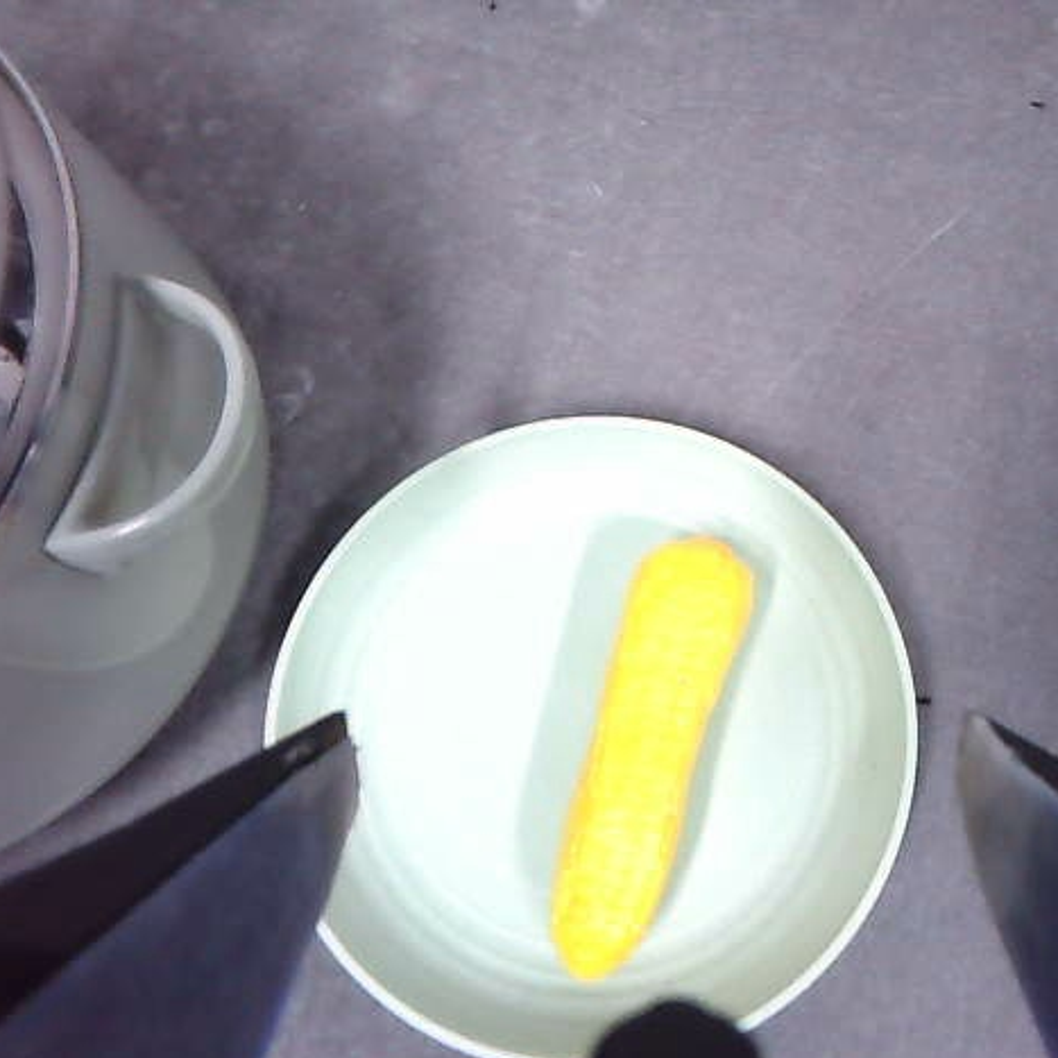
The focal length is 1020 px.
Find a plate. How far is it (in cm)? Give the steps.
Position in the image: (438, 683)
Edges: (514, 430), (667, 994)
Apparent span = √((667 − 514)² + (994 − 430)²) = 584 px
Real span ≈ 18.5 cm
Depth = focal length × real span / apparent span = 1020 × 18.5 / 584 = 32.3 cm
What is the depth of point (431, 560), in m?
0.35
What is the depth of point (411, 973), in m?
0.30
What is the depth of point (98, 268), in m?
0.25
